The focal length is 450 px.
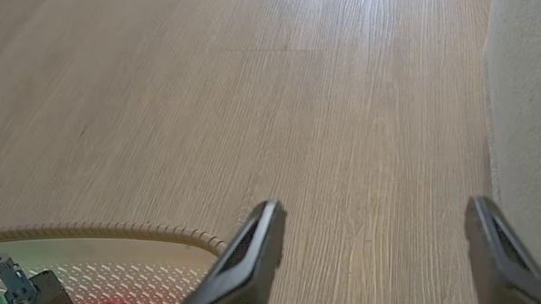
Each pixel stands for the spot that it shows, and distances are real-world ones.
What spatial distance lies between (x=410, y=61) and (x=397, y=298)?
332 millimetres

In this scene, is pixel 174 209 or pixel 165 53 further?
pixel 165 53

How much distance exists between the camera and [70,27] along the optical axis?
32.14 inches

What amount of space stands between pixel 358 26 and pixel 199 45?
241 millimetres

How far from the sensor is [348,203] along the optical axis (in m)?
0.495

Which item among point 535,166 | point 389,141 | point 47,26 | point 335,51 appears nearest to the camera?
point 535,166

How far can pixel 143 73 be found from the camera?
2.302 feet

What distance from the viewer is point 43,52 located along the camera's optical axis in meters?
0.788

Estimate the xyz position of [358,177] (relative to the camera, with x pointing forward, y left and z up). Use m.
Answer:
(0.513, -0.101, -0.030)

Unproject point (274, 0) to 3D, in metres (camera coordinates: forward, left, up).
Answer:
(0.751, -0.008, 0.249)

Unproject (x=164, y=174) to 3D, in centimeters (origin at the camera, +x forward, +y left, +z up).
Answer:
(57.8, 12.2, -2.7)

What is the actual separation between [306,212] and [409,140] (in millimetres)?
152

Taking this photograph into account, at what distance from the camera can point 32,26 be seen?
0.839m

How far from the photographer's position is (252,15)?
737 mm

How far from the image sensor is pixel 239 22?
734mm

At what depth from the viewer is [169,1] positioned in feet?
2.646

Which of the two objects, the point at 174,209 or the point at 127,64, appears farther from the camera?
the point at 127,64

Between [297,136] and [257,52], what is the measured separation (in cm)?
17.7

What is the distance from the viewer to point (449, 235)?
44.5 cm

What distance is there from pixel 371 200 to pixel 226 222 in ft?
0.524

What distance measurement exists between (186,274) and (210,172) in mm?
235

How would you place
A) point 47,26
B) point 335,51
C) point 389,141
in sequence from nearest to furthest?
point 389,141
point 335,51
point 47,26

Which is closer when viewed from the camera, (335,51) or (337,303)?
(337,303)
